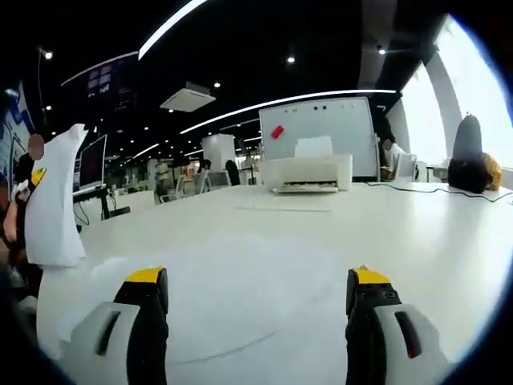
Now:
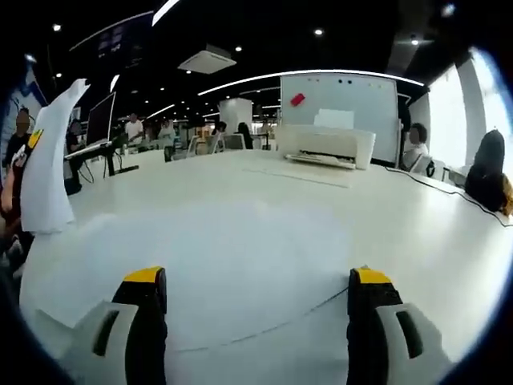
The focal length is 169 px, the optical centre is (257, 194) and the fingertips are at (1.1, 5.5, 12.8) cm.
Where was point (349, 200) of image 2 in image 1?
[335, 223]
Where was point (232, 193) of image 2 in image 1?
[227, 230]
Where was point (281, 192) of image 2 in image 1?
[272, 225]
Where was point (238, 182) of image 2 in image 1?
[231, 219]
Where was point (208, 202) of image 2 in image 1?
[208, 239]
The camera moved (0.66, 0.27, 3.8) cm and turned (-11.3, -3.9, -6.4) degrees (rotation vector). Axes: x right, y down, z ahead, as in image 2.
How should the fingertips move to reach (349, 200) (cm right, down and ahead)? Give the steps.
Match in image 1: (335, 223)
Lens distortion: too large to triangulate
Estimated depth ~ 26.1 cm
Right of the camera ~ 15.9 cm
Down from the camera ~ 1.1 cm
Offset = (right, down, depth) - fingertips = (15.9, 1.1, 26.1) - (1.1, 5.5, 12.8) = (14.8, -4.4, 13.3) cm
Is that point where the fingertips would close? no
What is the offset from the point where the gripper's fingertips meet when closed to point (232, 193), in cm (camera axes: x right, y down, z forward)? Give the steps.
Match in image 1: (227, 230)
Lens distortion: small
Without the rotation = (227, 230) rotated by (11.3, 3.9, 6.4) degrees = (237, 193)
Disparity in x = 237 - 232 = 5 px, too small to triangulate
Estimated depth ~ 29.5 cm
Right of the camera = (x - centre x) * depth / focal length = (232 - 257) * 29.5 / 169 = -4.4 cm
Down from the camera = (y - centre y) * depth / focal length = (193 - 194) * 29.5 / 169 = -0.2 cm
Offset = (right, down, depth) - fingertips = (-4.4, -0.2, 29.5) - (1.1, 5.5, 12.8) = (-5.5, -5.7, 16.7) cm
Is that point where the fingertips would close? no
